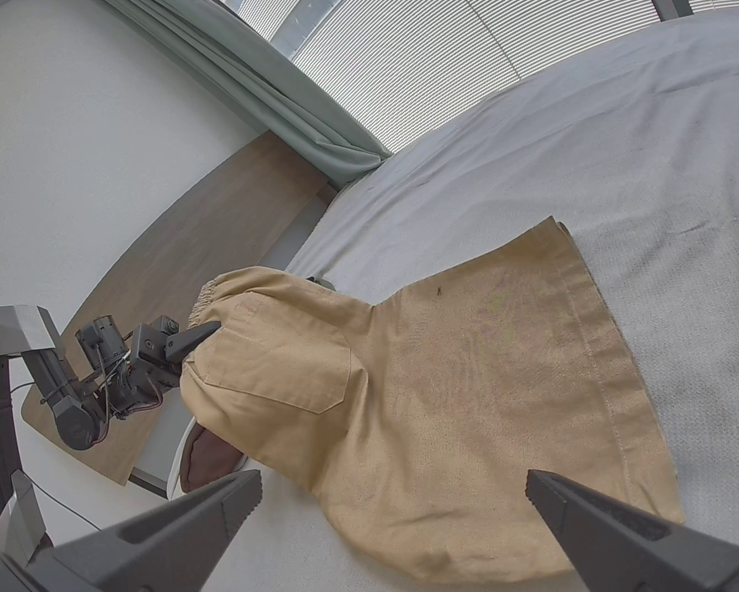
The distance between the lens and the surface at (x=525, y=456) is 138 mm.
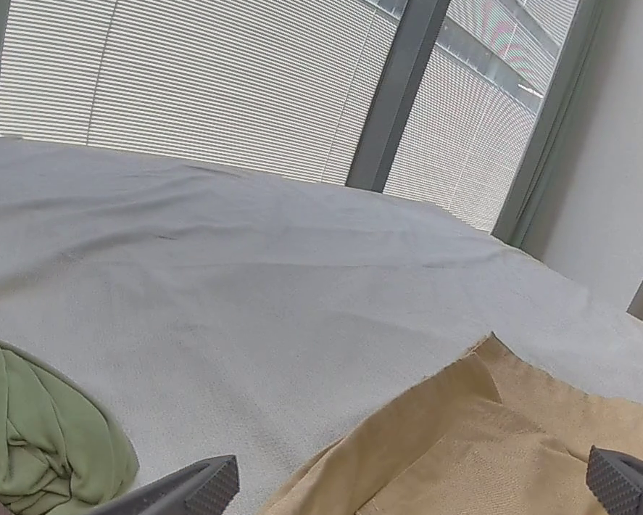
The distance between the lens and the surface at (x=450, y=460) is 242 mm.
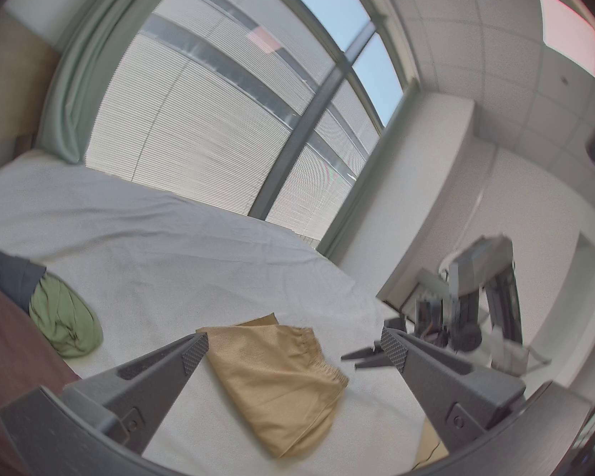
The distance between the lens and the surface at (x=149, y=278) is 342 mm.
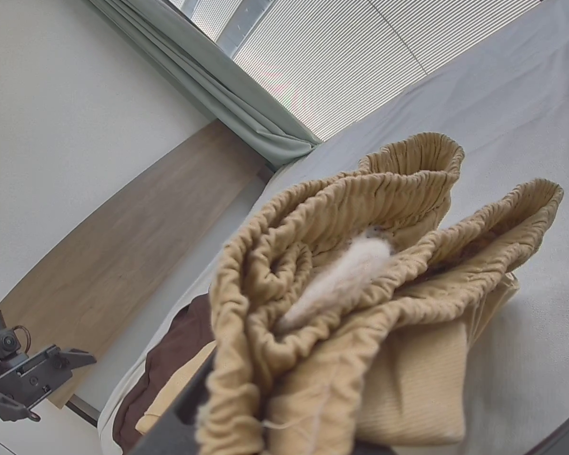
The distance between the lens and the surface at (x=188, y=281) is 969 mm.
